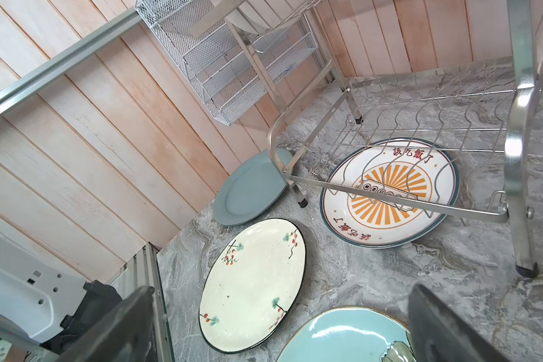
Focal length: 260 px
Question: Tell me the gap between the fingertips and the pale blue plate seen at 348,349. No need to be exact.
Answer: 25 cm

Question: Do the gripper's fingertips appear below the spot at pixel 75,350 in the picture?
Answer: no

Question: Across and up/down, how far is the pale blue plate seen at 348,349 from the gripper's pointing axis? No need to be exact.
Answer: right 7 cm and down 22 cm

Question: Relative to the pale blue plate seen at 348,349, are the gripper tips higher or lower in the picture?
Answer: higher

